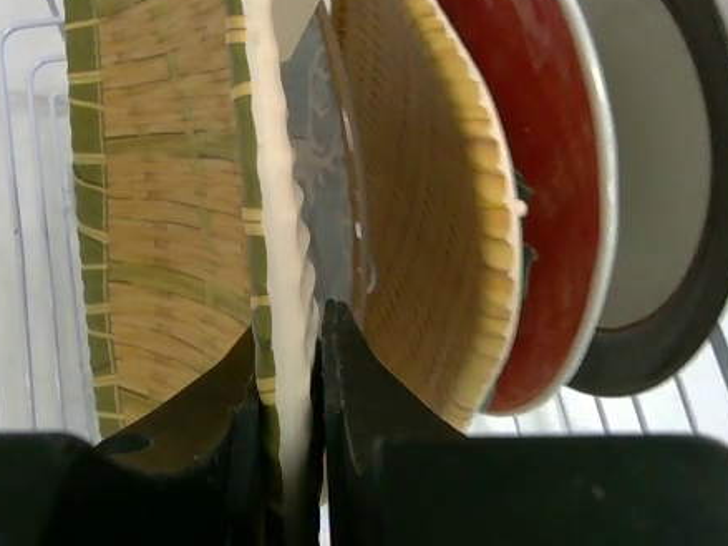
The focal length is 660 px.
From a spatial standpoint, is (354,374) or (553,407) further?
(553,407)

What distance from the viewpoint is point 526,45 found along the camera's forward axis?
21.3 centimetres

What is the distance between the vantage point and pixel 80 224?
22.4cm

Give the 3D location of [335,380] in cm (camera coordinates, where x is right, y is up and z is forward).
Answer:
(-0.4, -1.6, 9.7)

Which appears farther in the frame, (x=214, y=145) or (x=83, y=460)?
(x=214, y=145)

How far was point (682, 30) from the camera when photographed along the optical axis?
0.709ft

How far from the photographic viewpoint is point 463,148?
0.17 m

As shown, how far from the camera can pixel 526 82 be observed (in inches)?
8.48

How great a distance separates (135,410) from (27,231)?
0.20 meters

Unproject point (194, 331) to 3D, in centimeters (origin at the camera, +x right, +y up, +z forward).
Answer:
(-5.2, -1.8, 20.1)

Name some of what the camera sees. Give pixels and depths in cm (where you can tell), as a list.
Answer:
- yellow woven plate (435, 196): 18.5 cm
- red floral plate (526, 128): 21.7 cm
- grey plate (324, 178)
- dark-rimmed plate (659, 146): 22.7 cm

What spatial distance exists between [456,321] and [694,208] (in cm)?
10.4

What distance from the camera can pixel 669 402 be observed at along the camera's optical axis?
0.41 meters

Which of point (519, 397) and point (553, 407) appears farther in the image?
point (553, 407)

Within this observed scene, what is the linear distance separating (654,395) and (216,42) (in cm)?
35.8

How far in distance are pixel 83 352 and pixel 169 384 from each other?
166mm

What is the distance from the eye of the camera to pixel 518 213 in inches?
6.50

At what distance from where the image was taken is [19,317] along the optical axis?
350 millimetres
